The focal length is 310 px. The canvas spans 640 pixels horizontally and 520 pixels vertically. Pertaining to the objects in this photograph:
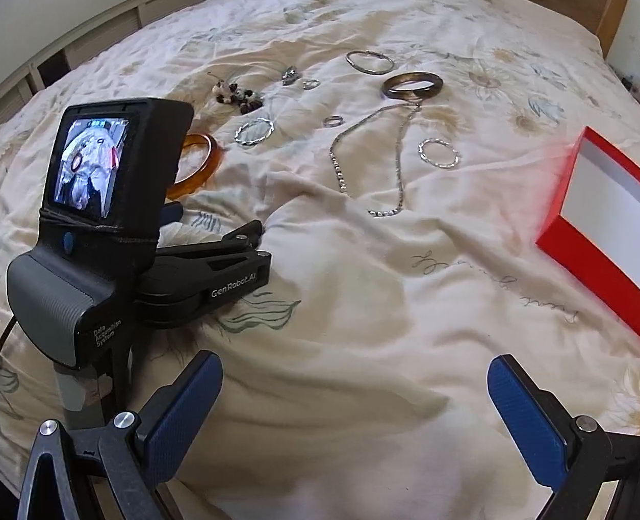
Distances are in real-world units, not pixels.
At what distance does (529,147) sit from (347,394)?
31.3 centimetres

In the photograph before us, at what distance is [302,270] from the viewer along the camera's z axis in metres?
0.19

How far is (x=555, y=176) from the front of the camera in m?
0.25

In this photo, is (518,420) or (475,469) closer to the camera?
(518,420)

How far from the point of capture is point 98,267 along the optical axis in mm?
106

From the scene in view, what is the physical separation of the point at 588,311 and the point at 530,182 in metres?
0.14

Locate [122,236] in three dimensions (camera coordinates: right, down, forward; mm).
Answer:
(-80, -9, 109)

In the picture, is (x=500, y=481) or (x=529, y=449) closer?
(x=529, y=449)

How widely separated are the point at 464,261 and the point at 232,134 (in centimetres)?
24.5

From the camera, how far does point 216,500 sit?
125 mm

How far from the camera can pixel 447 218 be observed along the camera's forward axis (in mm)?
215

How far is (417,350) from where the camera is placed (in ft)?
0.56

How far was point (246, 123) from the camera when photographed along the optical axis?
30.4 cm

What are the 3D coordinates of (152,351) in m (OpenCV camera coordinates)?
(-0.100, 0.053, 0.161)

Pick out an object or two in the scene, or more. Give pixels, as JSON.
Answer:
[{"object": "shallow rectangular red box", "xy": [603, 251]}]

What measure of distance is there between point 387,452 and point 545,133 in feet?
1.24

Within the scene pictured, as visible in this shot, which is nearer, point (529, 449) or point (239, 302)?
point (529, 449)

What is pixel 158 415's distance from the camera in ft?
0.23
